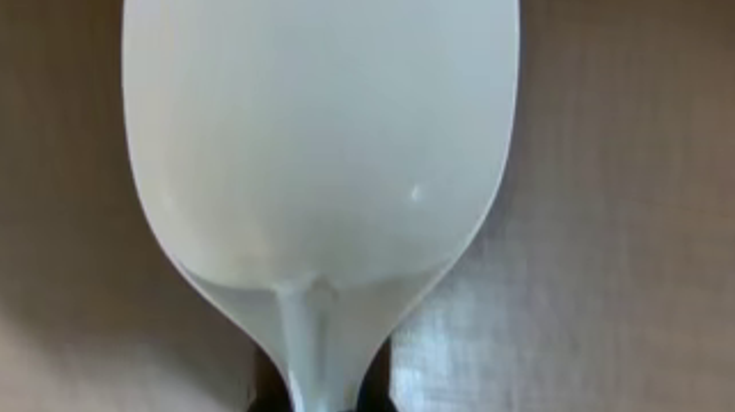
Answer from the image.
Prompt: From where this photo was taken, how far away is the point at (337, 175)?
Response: About 0.074 m from the camera.

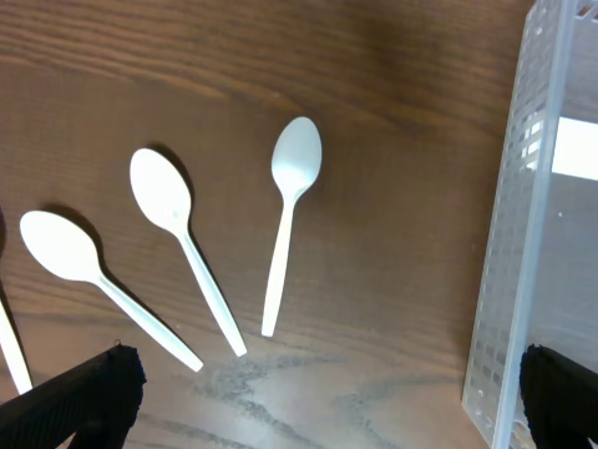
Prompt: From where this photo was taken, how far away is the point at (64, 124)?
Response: About 0.327 m from the camera.

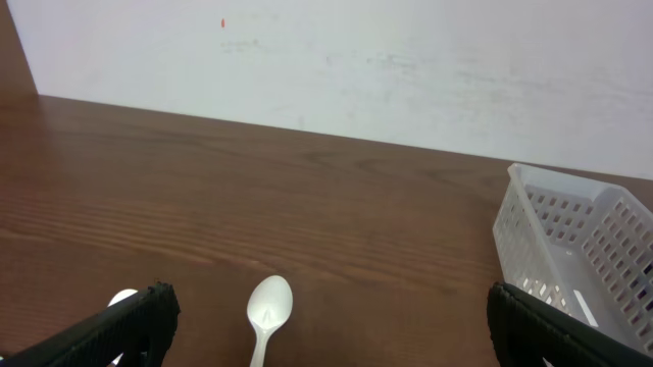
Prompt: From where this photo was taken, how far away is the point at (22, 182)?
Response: About 0.383 m from the camera.

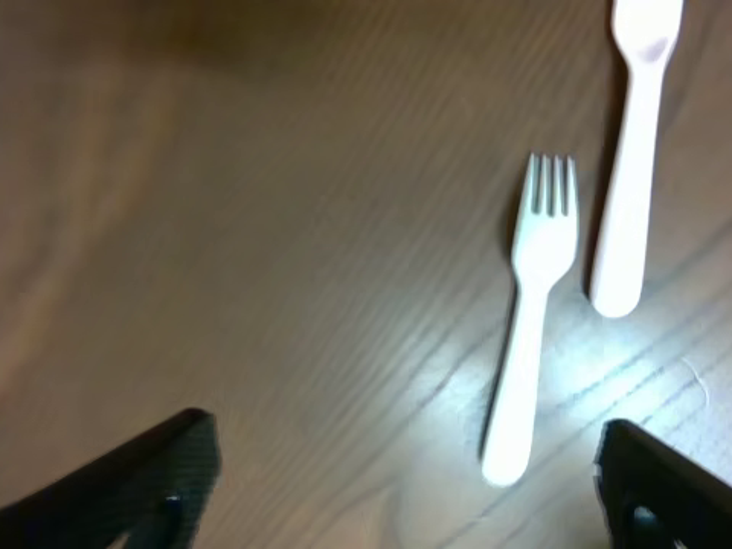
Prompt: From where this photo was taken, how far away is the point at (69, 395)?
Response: About 0.246 m from the camera.

